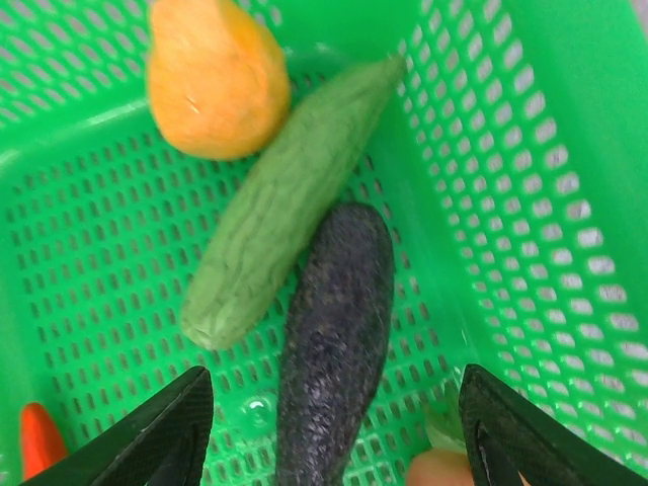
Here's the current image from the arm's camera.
Question: the depth at the yellow-orange fruit at pixel column 215, row 76 in mm? Number only. Don't guess: give "None" if it isn't shown.
Answer: 132

Question: So how far away from us is the cucumber at pixel column 278, row 222 in this picture in mm? Number only. Don't guess: give "None" if it isn't shown.
Answer: 145

Question: The point at column 7, row 271 or the point at column 335, row 174, which one's closer?
Answer: point at column 335, row 174

